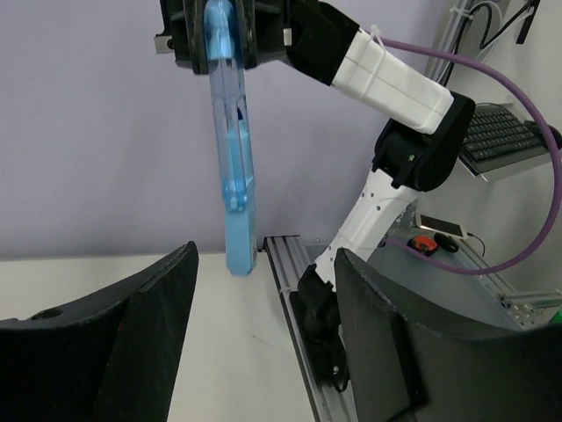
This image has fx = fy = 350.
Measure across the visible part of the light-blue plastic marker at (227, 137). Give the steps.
Actual size ≈ 1.4 cm
Endpoints: (216, 139), (248, 135)
Size in the image = sqrt((248 - 216)^2 + (139 - 135)^2) = 32 px
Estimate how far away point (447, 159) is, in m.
0.431
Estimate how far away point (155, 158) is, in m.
0.697
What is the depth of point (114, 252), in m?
0.797
